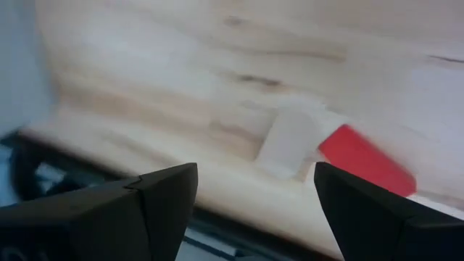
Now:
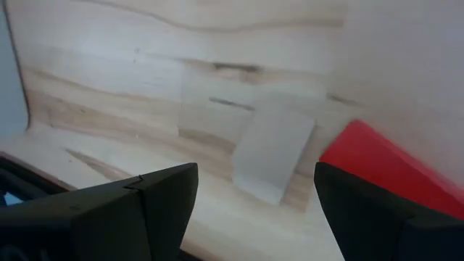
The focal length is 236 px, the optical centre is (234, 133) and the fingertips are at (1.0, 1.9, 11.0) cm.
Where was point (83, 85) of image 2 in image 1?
[117, 78]
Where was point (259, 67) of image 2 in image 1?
[282, 82]
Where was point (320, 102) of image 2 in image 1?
[322, 111]
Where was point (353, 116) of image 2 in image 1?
[343, 122]
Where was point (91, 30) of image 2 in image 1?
[125, 34]
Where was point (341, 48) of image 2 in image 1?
[339, 76]
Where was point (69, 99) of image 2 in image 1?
[102, 88]
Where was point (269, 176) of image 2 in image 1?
[284, 161]
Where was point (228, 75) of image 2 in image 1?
[254, 86]
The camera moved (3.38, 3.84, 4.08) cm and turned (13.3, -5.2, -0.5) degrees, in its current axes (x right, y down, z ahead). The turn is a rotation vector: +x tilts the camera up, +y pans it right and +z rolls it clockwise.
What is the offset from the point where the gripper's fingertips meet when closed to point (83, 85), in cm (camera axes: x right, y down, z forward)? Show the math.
Match in image 1: (117, 78)
Lens distortion: small
With the camera's turn undone = (117, 78) rotated by (-13.3, 5.2, 0.5) degrees = (145, 134)
Shift in x = 145 − 83 = 62 px
Pixels from centre = 145 − 234 = -89 px
Depth = (focal length × move right − pixels from centre × move ahead) ÷ shift = (236 × 3.38 − (-89) × 4.08) ÷ 62 = (797.68 − (-363.12)) ÷ 62 = 1160.8 ÷ 62 = 18.7 cm
Right of the camera ≈ -12.2 cm
Down from the camera ≈ -3.9 cm
From the fingertips = (right, down, depth) − fingertips = (-12.2, -3.9, 18.7) − (1.0, 1.9, 11.0) = (-13.2, -5.8, 7.7) cm
Is that point where the fingertips would close? no
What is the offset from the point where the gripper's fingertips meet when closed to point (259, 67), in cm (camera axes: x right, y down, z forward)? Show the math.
Match in image 1: (282, 82)
Lens distortion: small
With the camera's turn undone = (282, 82) rotated by (-13.3, 5.2, 0.5) degrees = (304, 138)
Shift in y = 138 − 67 = 71 px
Pixels from centre = 138 − 133 = 5 px
Depth = (focal length × move down − pixels from centre × move ahead) ÷ shift = (236 × 3.84 − 5 × 4.08) ÷ 71 = (906.24 − 20.4) ÷ 71 = 885.84 ÷ 71 = 12.5 cm
Right of the camera = (x − centre x) × depth ÷ focal length = (259 − 234) × 12.5 ÷ 236 = 1.3 cm
Down from the camera = (y − centre y) × depth ÷ focal length = (67 − 133) × 12.5 ÷ 236 = -3.5 cm
From the fingertips = (right, down, depth) − fingertips = (1.3, -3.5, 12.5) − (1.0, 1.9, 11.0) = (0.3, -5.4, 1.5) cm
Is that point where the fingertips would close? no
